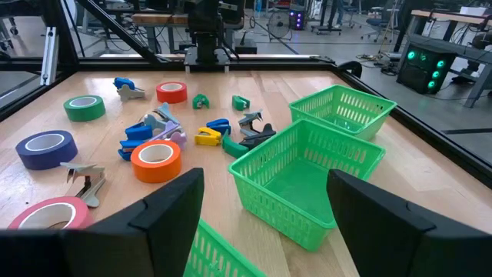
**Question:** If a caption for this image read 'the blue tape roll near [48, 148] is on the left, the claw-shaped stapler remover near [209, 137] is on the right', would the caption contain an error?
**Answer:** no

**Question:** If the box drawn around the blue tape roll near [48, 148] is expanded until it covers the orange tape roll near [156, 156] too, which vertical edge of the box stays where it was, the left or right one?
**Answer:** left

